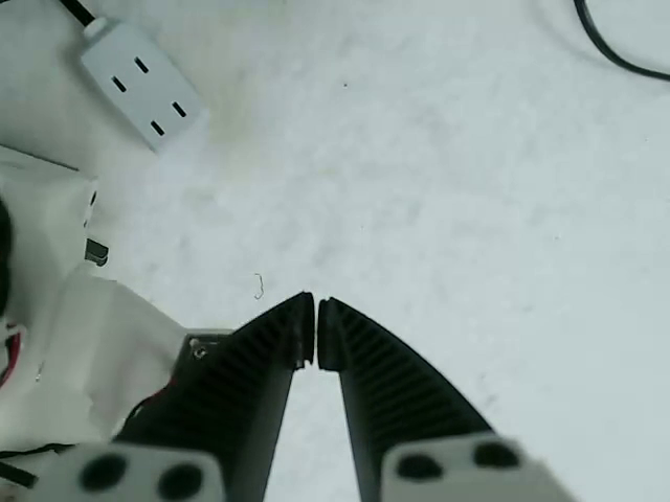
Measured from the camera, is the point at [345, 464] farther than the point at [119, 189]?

Yes

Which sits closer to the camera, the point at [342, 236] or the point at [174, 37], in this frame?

The point at [174, 37]

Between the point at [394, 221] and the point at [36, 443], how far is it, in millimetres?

218 mm

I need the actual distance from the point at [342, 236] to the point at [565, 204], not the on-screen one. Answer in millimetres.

126 mm

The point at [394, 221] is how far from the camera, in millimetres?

248 mm

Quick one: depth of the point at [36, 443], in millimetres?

243 mm

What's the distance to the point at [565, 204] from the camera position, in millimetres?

263 mm

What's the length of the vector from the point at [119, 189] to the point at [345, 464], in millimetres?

198 mm

